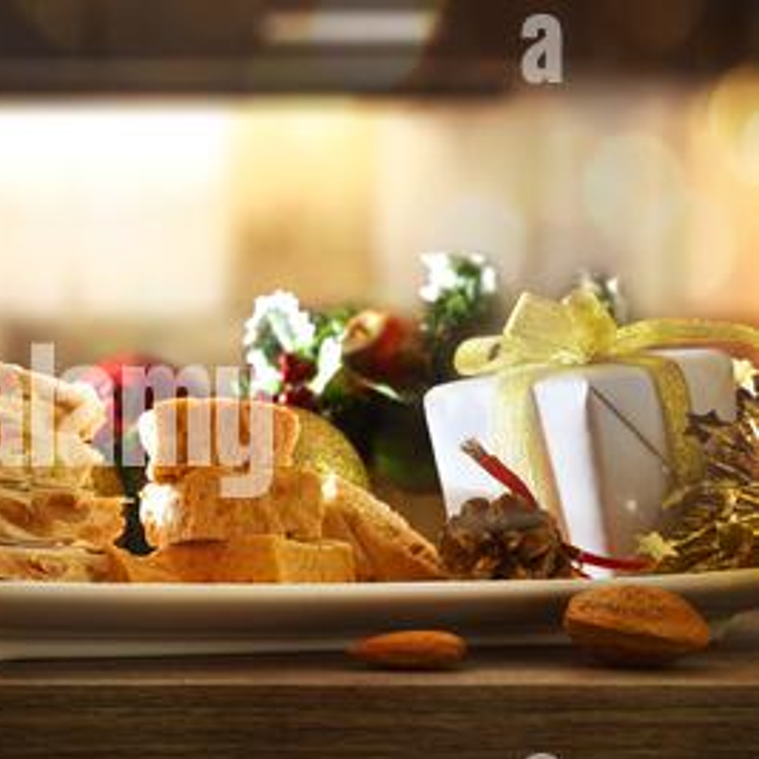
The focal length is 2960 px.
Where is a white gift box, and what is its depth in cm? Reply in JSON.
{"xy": [584, 442], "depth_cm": 76.1}
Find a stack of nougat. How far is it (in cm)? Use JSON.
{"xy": [257, 507], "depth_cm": 70.6}
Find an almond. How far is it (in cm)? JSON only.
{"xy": [635, 626], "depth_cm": 65.2}
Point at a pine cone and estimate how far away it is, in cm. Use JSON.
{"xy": [504, 541], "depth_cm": 72.8}
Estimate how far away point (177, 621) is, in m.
0.654
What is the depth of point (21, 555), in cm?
68.6
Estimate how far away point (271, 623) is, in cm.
66.3
